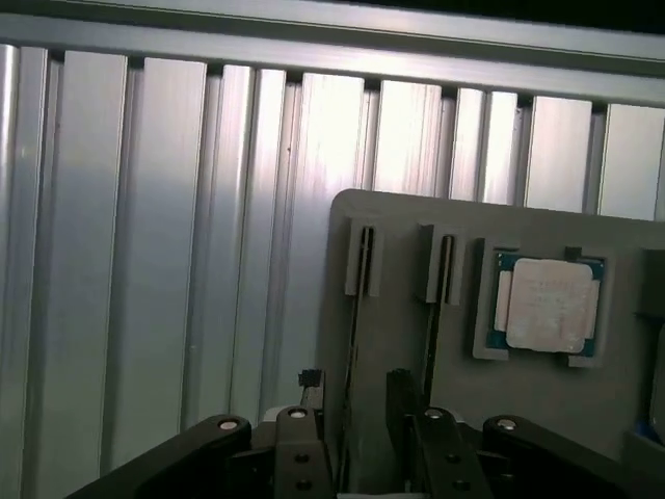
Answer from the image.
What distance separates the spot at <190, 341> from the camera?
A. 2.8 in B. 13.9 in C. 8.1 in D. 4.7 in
C. 8.1 in
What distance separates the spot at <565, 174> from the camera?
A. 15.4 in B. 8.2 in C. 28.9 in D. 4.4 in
B. 8.2 in
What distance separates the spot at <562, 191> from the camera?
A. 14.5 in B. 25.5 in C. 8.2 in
C. 8.2 in
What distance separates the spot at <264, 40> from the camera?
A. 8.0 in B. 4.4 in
A. 8.0 in
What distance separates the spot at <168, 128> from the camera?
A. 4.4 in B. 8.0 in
B. 8.0 in
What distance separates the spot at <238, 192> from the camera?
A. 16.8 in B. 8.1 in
B. 8.1 in
